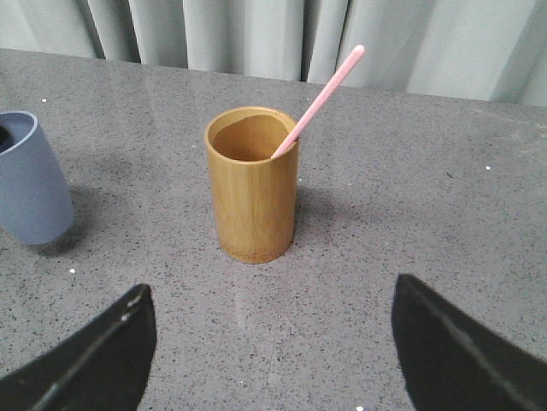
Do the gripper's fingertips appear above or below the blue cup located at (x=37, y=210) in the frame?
The gripper's fingertips appear below the blue cup located at (x=37, y=210) in the frame.
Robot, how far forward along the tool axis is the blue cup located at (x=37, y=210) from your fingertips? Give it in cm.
Around 22.6 centimetres to go.
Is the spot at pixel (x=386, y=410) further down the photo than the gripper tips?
Yes.
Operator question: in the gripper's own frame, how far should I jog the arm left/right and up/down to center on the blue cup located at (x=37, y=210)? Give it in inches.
The sideways and vertical offset from the gripper's axis to the blue cup located at (x=37, y=210) is 7.8 inches to the left and 2.5 inches down.
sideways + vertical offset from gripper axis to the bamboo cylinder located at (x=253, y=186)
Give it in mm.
Go 19 millimetres to the left and 40 millimetres down.
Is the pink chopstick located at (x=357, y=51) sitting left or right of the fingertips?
Right, no doubt.
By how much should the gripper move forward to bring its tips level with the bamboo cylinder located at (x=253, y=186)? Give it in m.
Around 0.219 metres to go.
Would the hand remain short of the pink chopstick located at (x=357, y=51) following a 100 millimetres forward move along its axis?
Yes.
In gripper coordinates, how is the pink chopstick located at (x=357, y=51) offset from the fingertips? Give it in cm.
Using the gripper's own axes, the move from the fingertips to the pink chopstick located at (x=357, y=51) is 5.3 centimetres to the right, 6.2 centimetres up and 19.7 centimetres forward.
